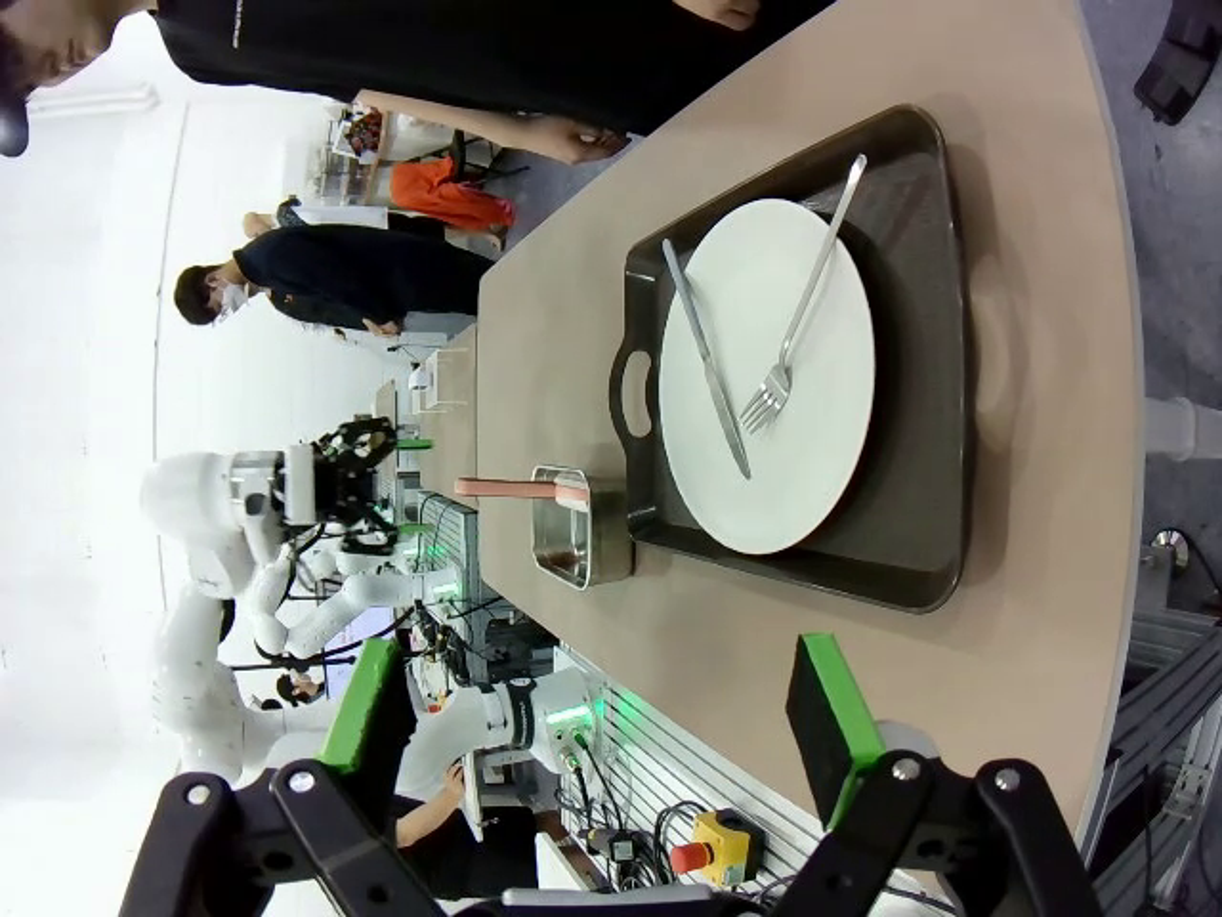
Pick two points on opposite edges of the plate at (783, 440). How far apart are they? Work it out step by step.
Real size ≈ 25.4 cm
Opposite edges: (767, 199), (767, 553)
Apparent size = 553 - 199 = 354 px
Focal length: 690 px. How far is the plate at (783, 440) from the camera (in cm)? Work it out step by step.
Distance from the camera = focal length × real size / apparent size = 690 × 25.4 / 354 = 49.5 cm
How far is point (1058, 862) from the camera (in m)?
0.071
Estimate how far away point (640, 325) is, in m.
0.668
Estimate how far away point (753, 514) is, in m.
0.506
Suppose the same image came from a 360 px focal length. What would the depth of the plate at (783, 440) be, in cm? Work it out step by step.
Distance from the camera = focal length × real size / apparent size = 360 × 25.4 / 354 = 25.8 cm
